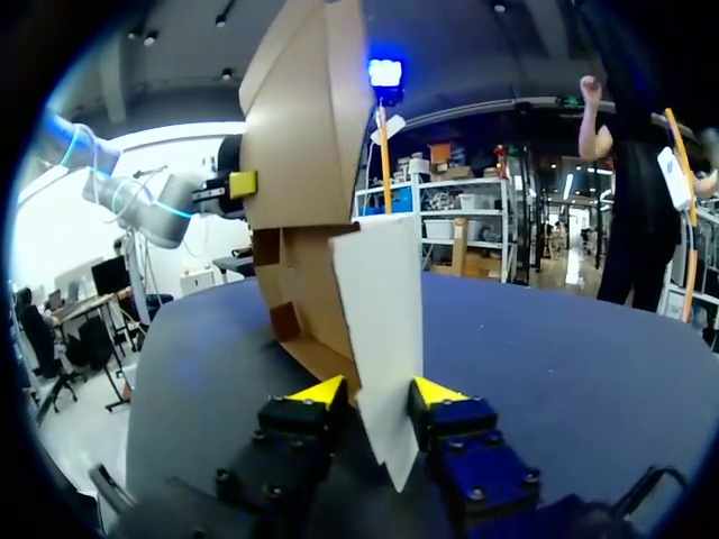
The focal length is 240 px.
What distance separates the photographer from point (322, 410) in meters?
0.077

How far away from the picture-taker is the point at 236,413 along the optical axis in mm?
153

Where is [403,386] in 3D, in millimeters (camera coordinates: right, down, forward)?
(12, 44, 98)

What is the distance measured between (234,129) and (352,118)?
341.3 centimetres

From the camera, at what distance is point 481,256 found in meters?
2.483

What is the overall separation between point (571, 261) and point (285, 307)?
5.587 meters

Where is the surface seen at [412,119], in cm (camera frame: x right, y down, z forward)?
(55.6, -253.3, 285.7)

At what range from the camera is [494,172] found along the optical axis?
203.5cm

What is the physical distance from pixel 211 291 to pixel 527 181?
2.948 metres

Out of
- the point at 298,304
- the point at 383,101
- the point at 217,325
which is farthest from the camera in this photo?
the point at 383,101

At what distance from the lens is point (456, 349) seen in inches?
9.79

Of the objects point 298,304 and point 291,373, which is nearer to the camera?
point 291,373

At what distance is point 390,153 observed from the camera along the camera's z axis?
11.623ft

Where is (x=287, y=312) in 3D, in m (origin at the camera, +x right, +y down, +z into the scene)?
(-0.111, 0.031, 0.280)

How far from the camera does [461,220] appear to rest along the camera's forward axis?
236.1 centimetres

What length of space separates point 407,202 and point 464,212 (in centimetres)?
84.6

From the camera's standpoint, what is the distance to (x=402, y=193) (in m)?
2.951

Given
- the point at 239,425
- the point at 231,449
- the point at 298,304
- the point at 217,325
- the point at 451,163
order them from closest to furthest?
the point at 231,449, the point at 239,425, the point at 298,304, the point at 217,325, the point at 451,163

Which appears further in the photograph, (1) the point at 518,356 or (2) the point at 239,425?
(1) the point at 518,356

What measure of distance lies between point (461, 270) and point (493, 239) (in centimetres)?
51.7

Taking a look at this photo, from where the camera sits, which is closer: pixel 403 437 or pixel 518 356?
pixel 403 437

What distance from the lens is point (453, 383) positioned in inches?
7.53

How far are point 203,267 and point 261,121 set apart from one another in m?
2.990
